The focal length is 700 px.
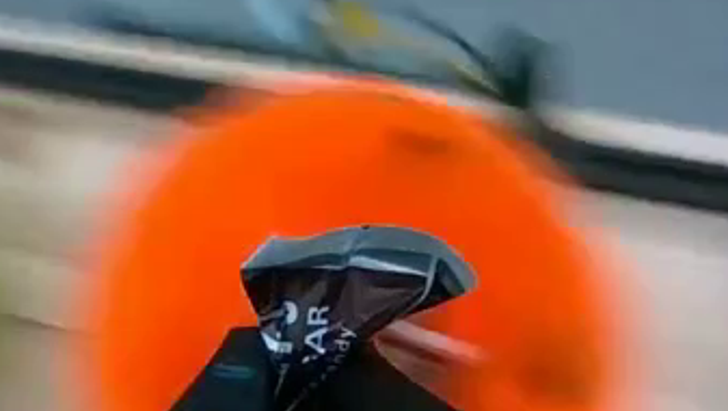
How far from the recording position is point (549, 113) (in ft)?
1.288

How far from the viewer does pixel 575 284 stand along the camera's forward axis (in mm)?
258

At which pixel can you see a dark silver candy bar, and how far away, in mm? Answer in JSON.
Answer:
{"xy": [338, 308], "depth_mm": 95}

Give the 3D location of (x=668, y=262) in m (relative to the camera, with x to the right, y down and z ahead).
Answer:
(0.149, 0.030, 0.382)

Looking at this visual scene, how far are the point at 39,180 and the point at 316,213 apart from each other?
0.166 metres

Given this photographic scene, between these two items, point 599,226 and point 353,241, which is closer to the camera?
point 353,241

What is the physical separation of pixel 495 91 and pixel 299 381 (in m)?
0.330

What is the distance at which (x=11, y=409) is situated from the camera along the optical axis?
33.5 centimetres

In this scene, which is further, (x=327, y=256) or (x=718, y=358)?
(x=718, y=358)

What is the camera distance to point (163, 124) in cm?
39.1

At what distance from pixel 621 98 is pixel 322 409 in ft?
4.525

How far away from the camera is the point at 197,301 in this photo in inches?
12.73

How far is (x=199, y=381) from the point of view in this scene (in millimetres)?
82

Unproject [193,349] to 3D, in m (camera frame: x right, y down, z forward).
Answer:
(-0.081, 0.068, 0.322)

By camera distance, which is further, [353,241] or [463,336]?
[463,336]

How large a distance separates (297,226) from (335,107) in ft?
0.323

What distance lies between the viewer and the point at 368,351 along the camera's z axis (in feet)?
0.318

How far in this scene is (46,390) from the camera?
13.37 inches
